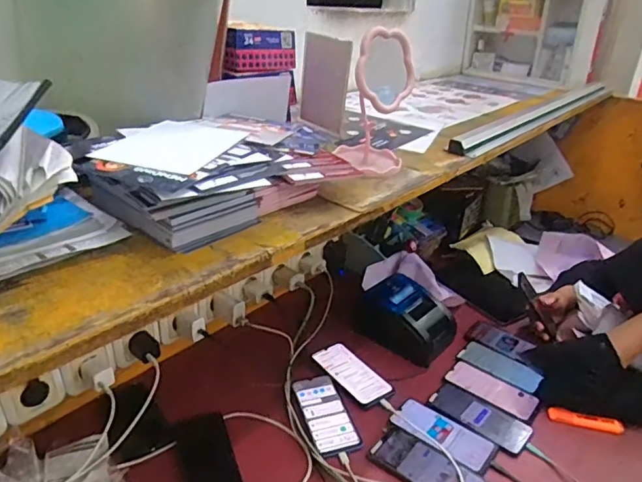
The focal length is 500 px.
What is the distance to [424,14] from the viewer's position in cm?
155.5

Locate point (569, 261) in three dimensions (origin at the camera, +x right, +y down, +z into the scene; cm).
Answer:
(67.6, 5.6, 136.1)

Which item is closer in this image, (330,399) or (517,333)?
(330,399)

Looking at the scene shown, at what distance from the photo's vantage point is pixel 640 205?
1539mm

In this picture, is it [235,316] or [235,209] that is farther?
[235,316]

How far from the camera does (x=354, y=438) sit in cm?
79.9

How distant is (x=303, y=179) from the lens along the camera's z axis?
1.842 feet

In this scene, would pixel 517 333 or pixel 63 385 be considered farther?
pixel 517 333

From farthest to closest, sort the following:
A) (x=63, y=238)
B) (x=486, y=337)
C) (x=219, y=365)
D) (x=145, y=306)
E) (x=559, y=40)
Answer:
1. (x=559, y=40)
2. (x=486, y=337)
3. (x=219, y=365)
4. (x=63, y=238)
5. (x=145, y=306)

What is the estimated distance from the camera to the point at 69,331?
0.35 meters

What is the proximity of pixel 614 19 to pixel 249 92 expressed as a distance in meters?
1.35

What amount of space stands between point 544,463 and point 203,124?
2.369ft

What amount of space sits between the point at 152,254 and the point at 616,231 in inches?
63.48

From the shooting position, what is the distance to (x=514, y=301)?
4.270 feet

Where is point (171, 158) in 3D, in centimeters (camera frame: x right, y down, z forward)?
(-14.2, -7.8, 47.4)

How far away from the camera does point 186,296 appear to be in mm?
409

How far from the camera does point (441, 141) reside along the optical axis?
0.88m

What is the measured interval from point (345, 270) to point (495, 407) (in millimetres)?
461

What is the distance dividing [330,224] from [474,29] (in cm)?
137.5

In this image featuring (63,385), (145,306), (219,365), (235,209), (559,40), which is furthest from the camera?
(559,40)

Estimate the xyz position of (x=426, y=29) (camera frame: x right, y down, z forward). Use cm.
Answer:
(33.2, -66.7, 157.7)

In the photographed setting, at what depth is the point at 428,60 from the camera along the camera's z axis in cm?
163.9

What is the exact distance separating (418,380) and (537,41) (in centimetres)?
113.0
